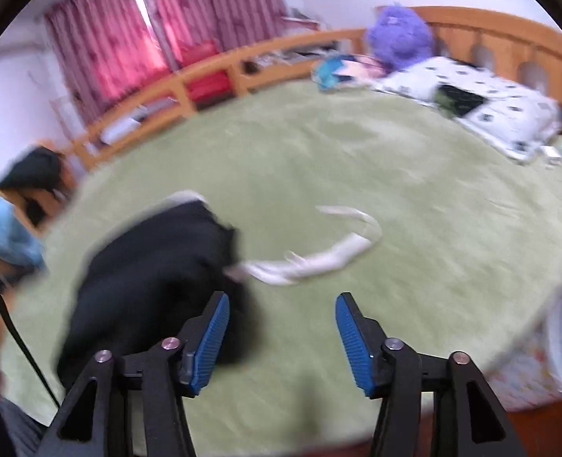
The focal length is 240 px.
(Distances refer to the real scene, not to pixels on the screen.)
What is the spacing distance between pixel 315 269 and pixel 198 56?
7.427 ft

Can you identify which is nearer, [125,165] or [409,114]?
[409,114]

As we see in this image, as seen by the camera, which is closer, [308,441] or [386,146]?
[308,441]

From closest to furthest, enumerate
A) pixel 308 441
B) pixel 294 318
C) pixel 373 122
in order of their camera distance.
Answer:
pixel 308 441
pixel 294 318
pixel 373 122

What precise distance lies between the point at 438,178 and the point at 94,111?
289.1 cm

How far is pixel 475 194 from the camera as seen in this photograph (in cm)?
28.4

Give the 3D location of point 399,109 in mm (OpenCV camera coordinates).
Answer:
(338, -343, 574)

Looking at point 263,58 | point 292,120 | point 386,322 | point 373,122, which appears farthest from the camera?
point 263,58

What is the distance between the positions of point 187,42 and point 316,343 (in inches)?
100.30

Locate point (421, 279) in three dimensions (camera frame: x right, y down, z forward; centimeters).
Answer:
(15.3, 5.4, 22.8)

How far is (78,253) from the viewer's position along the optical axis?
49.1cm

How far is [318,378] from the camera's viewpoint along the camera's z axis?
0.189m

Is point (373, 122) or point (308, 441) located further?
point (373, 122)

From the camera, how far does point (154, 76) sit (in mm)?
1721

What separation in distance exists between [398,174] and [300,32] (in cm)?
191.2

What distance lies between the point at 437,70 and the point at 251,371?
101.8 cm

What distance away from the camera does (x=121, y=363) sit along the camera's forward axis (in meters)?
0.063

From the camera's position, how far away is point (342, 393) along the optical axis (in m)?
0.174

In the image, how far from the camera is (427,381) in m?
0.059

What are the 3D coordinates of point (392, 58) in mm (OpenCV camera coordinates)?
(486, -755, 784)

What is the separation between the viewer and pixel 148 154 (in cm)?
85.3

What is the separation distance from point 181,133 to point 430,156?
902 mm

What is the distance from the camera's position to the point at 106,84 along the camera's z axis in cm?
163.6
